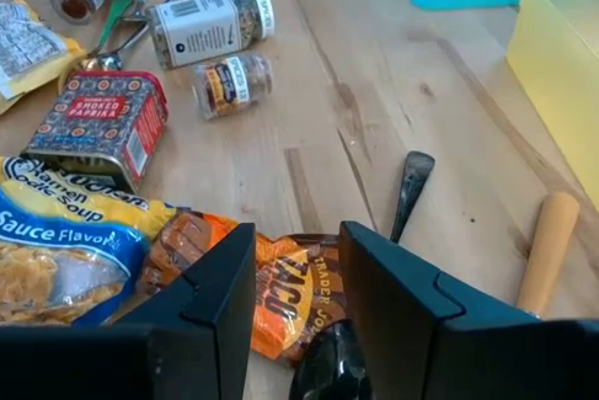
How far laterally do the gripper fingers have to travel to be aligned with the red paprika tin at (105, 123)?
11.3 cm to the left

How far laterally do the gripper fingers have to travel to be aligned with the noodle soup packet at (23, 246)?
12.9 cm to the left

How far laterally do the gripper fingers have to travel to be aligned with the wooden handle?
14.7 cm to the right

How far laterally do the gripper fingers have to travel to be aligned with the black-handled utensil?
8.4 cm to the right

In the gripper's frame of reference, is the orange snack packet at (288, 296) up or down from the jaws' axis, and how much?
7.8 cm down

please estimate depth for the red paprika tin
25.2 cm

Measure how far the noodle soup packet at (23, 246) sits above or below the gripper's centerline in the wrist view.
4.4 cm down

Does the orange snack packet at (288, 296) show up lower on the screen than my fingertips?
yes

